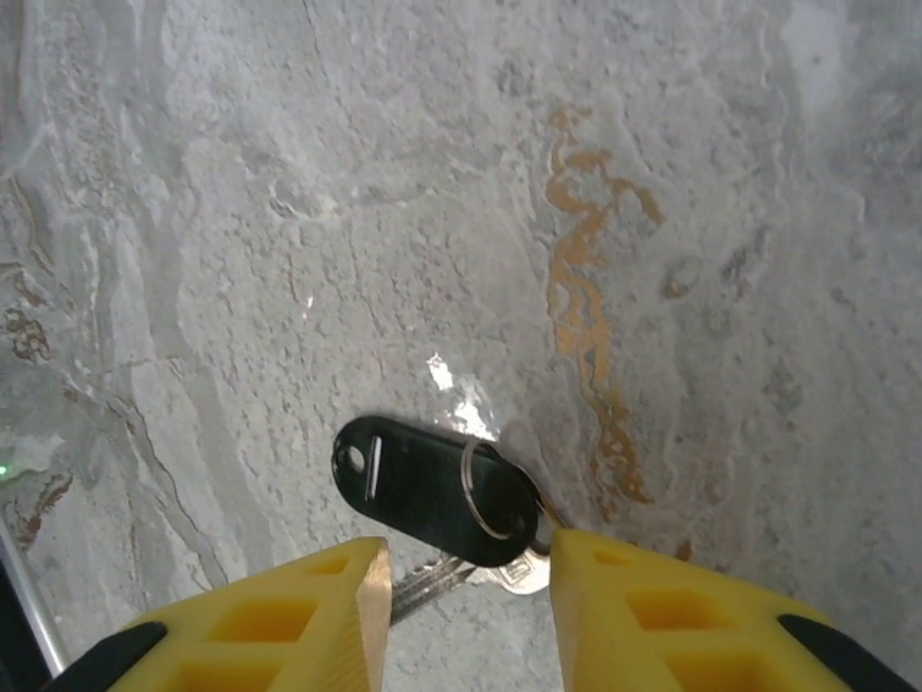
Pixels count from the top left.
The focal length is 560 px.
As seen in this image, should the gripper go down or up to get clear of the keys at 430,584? Up.
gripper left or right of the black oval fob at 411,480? Right.
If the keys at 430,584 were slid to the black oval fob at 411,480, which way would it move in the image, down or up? Up.
